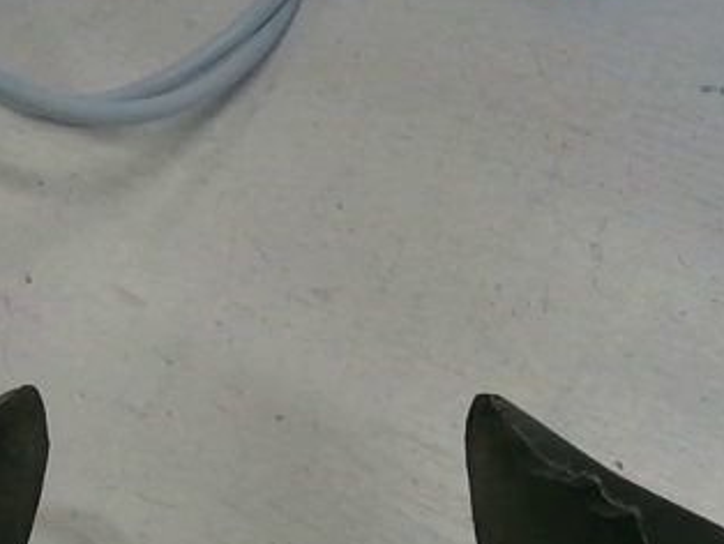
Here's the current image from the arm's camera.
Which is at less depth: the surface at 300,478 or the surface at 116,169?
=> the surface at 300,478
Estimate the distance from the camera to the surface at 199,273. [mm]
=> about 275 millimetres
is the surface at 466,95 further away than 700 millimetres from cam
Reply YES or NO.
=> NO
If you stretched a string from the surface at 300,478 straight to the surface at 116,169, how long would it be in mm?
=> about 121 millimetres
